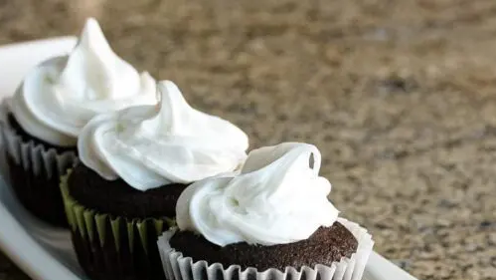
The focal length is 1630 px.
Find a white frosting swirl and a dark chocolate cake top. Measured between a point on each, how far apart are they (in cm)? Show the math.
White frosting swirl: at (162, 142), depth ≈ 57.0 cm
Dark chocolate cake top: at (271, 254), depth ≈ 52.5 cm
Gap across the image ≈ 5.3 cm
Depth gap = 57.0 - 52.5 = 4.5 cm
Distance = √(gap across the image² + depth gap²) = √(5.3² + 4.5²) = 7.0 cm
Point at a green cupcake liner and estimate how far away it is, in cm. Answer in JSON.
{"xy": [117, 248], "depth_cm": 58.0}
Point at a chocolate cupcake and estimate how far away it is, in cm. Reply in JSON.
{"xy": [140, 186], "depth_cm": 57.1}
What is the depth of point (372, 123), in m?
0.755
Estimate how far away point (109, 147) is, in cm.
57.7
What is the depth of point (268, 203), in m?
0.525
